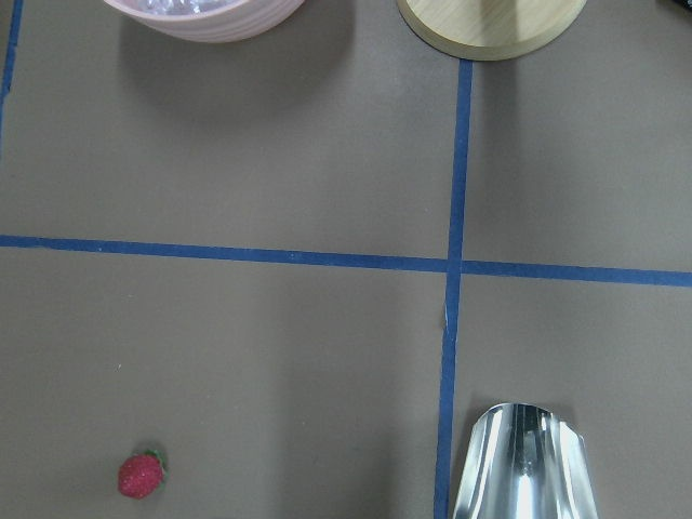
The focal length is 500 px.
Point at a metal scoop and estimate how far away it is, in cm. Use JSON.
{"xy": [524, 469], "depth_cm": 33.2}
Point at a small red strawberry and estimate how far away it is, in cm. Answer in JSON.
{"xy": [143, 473], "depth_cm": 36.6}
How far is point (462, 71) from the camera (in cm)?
38.0
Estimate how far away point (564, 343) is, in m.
0.35
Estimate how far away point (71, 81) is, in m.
0.43
